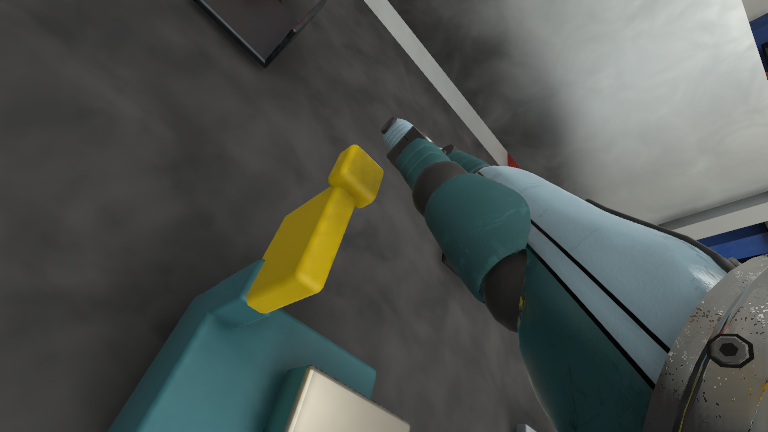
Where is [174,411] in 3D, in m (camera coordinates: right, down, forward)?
(-0.076, 0.071, 0.138)

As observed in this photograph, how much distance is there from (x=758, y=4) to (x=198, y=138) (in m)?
4.656

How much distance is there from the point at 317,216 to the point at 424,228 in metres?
0.252

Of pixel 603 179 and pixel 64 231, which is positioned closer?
pixel 64 231

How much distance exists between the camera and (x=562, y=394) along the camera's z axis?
6.2 centimetres

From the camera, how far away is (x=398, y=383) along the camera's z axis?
28.3cm

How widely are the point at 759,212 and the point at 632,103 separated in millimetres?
272

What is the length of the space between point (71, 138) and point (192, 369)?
0.134m

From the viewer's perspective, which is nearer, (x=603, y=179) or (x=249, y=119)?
(x=249, y=119)

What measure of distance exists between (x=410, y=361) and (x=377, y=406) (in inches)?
4.88

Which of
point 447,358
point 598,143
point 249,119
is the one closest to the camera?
point 249,119

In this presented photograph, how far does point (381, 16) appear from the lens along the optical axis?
100.60 inches

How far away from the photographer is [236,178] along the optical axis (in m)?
0.248

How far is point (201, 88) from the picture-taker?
10.02 inches

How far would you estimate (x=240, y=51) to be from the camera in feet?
0.962

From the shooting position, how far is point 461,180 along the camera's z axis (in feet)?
0.322

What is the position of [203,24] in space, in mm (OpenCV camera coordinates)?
(-132, -140, 276)

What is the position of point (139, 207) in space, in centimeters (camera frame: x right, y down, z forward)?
(-12.9, -0.4, 19.9)

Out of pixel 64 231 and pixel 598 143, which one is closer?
pixel 64 231

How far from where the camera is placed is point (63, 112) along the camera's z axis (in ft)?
0.623

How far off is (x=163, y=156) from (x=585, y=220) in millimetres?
223

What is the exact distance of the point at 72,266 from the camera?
0.170m

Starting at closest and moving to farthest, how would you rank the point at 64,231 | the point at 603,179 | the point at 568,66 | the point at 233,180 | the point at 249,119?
the point at 64,231 → the point at 233,180 → the point at 249,119 → the point at 568,66 → the point at 603,179
